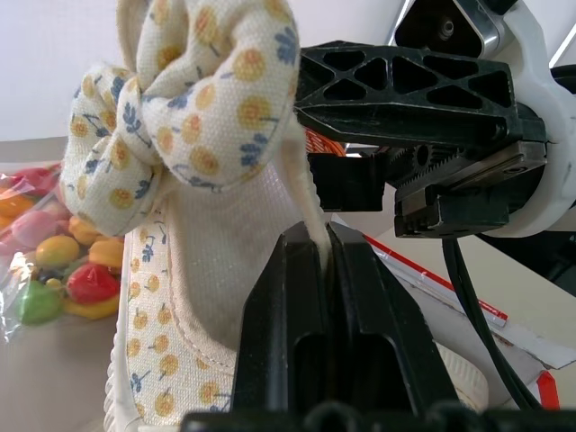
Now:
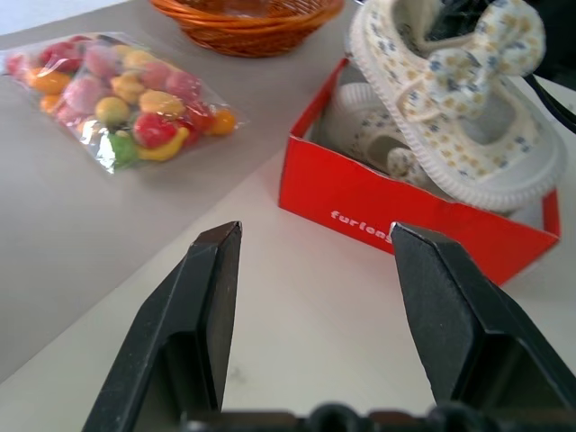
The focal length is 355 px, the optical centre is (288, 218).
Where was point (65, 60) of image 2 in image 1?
[33, 187]
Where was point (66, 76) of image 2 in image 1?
[29, 203]
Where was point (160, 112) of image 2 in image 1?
[106, 266]
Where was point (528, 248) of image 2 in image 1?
out of view
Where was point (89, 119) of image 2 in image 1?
[27, 255]
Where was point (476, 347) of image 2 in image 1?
on the gripper
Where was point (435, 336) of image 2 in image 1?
on the gripper
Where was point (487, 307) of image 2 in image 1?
on the gripper
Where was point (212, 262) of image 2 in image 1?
on the gripper
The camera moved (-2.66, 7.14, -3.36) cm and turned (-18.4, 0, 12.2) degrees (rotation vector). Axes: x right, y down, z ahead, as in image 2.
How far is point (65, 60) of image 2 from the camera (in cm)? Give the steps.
Match in image 1: (33, 187)
Lens distortion: too large to triangulate
Estimated depth ≈ 31.5 cm
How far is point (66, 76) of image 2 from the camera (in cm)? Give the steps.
Match in image 1: (29, 203)
Lens distortion: too large to triangulate
Estimated depth ≈ 31.9 cm
